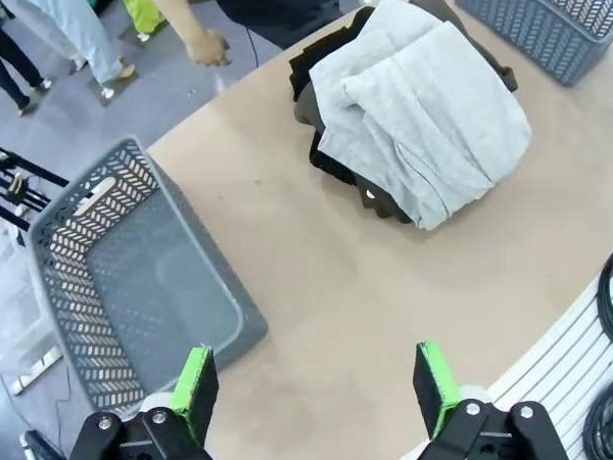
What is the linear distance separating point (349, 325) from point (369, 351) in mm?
40

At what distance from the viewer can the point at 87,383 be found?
1.156 feet

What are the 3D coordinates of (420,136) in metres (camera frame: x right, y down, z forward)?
(0.111, -0.091, 0.341)

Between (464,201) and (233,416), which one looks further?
(233,416)

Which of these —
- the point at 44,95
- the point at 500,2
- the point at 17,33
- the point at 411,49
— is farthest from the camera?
the point at 17,33

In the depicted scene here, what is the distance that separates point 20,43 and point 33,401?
3422 millimetres

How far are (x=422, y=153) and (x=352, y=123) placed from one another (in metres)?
0.083

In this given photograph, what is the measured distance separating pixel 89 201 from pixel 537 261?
0.622 metres

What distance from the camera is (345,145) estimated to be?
402 millimetres

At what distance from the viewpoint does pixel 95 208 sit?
19.04 inches

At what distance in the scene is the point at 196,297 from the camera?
18.94 inches

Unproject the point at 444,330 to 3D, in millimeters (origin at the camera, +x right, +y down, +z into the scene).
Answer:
(168, 122, 417)

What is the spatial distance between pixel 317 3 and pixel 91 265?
0.682 m

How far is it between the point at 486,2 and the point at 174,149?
1.956ft

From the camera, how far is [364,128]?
38.2 centimetres

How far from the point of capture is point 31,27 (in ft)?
5.473

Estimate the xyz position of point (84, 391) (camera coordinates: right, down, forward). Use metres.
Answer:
(-0.254, 0.183, 0.341)

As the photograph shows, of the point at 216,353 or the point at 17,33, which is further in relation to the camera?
the point at 17,33

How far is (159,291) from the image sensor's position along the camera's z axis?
49.2 cm

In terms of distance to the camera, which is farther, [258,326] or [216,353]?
[258,326]

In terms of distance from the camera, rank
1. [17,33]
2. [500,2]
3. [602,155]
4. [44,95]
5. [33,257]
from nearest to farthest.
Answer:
1. [33,257]
2. [602,155]
3. [500,2]
4. [44,95]
5. [17,33]

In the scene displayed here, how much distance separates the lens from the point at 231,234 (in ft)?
1.654

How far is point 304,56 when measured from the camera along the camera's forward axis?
466 mm
